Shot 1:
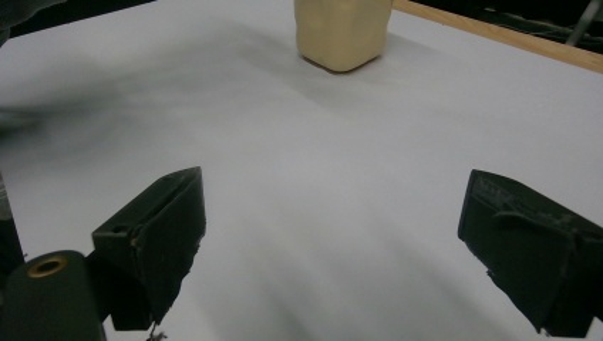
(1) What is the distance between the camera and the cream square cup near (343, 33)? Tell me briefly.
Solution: I'd estimate 11.6 inches.
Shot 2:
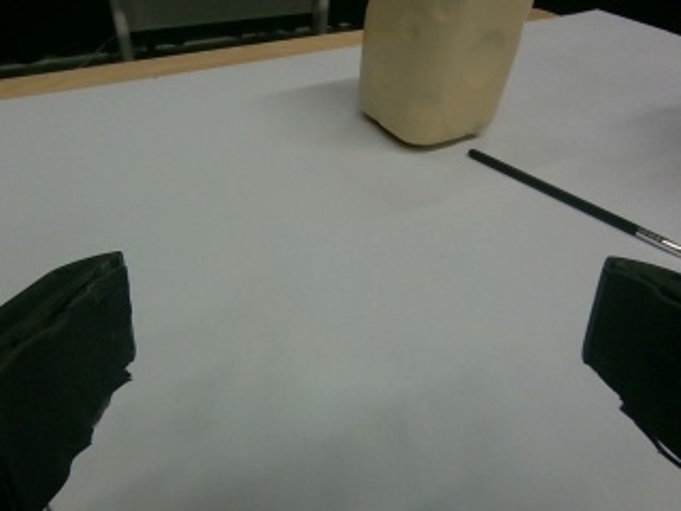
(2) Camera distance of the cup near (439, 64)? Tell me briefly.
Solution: The cup near (439, 64) sits about 11.1 inches away.
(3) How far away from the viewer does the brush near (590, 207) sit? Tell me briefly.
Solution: Roughly 11.5 inches.
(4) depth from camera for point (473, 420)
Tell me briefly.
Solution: Close to 7.2 inches.
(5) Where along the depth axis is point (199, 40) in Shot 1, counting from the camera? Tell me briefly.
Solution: Roughly 16.1 inches.
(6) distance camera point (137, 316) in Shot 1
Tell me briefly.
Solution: Roughly 2.6 inches.
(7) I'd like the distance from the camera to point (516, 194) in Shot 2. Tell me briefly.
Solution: About 11.7 inches from the camera.
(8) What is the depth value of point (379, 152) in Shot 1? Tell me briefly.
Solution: Roughly 9.9 inches.
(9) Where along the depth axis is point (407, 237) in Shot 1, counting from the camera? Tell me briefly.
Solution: I'd say 7.8 inches.
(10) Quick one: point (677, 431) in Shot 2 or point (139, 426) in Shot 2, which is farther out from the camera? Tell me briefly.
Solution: The more distant is point (139, 426) in Shot 2.
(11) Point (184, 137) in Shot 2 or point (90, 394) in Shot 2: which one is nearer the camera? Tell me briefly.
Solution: Point (90, 394) in Shot 2, it seems.
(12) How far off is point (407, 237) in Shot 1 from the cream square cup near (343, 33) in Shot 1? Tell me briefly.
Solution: Just about 8.0 inches.
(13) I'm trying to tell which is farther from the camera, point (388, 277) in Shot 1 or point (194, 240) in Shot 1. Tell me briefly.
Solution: That's point (388, 277) in Shot 1.
